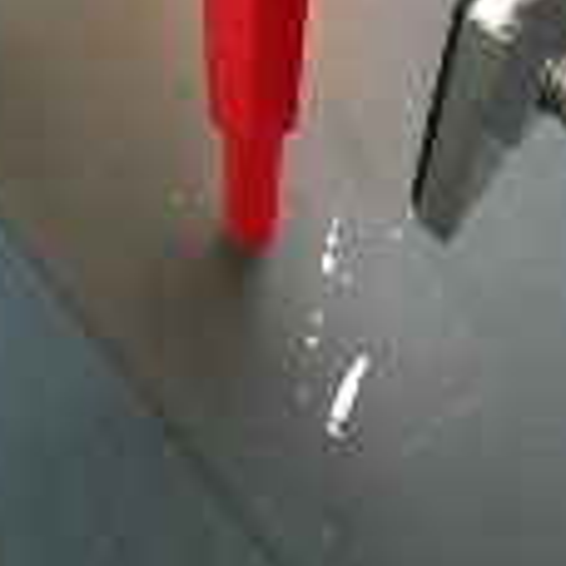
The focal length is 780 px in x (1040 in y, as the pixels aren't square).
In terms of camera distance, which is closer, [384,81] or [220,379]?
[220,379]

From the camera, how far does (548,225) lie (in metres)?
0.22

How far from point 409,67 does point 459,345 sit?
2.61 inches

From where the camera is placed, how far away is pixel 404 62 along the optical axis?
23.3 centimetres

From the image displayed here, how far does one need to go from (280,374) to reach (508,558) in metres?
0.06

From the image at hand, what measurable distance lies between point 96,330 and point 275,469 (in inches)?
2.11

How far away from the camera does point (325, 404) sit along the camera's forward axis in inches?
7.89

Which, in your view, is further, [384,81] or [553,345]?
[384,81]

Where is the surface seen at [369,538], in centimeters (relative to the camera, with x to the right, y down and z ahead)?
(2.0, 4.5, 19.1)

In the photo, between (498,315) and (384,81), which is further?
(384,81)

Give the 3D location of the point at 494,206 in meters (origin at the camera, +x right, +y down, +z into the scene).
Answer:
(0.059, -0.017, 0.220)

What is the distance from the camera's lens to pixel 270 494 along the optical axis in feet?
0.63

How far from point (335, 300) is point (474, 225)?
0.04 m

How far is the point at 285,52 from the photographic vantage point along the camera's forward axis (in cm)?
14.8

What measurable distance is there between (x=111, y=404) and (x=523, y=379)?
0.10 m

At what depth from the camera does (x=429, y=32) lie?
0.777ft

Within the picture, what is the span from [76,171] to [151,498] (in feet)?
0.26

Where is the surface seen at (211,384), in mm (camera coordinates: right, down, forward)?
(-19, 19, 200)

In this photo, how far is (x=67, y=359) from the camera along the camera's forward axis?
0.18 meters

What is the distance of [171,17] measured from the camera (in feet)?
0.77

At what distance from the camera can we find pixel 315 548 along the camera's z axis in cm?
19.0
